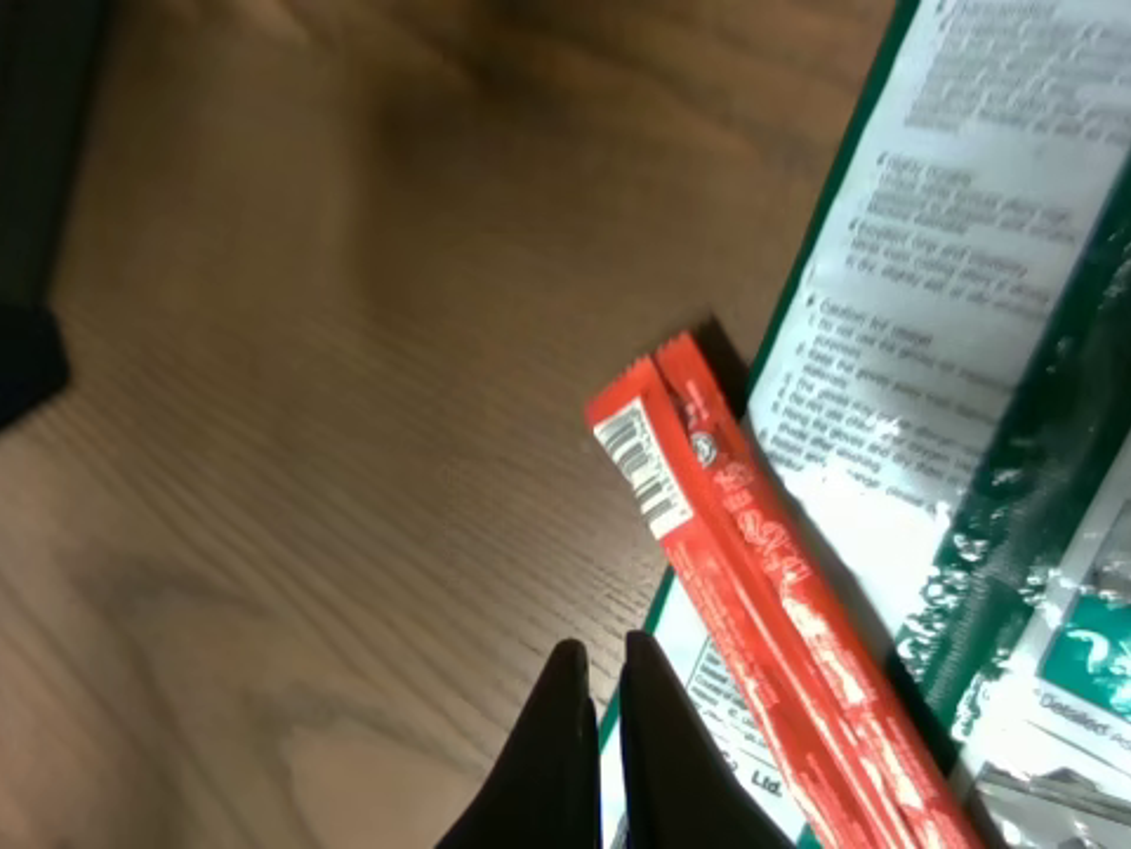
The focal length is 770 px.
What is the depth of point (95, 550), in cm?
29.6
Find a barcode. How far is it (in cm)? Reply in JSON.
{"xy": [627, 439], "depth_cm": 18.1}
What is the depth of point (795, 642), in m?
0.16
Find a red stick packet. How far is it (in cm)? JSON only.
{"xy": [872, 798], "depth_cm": 15.3}
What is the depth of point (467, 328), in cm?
22.1
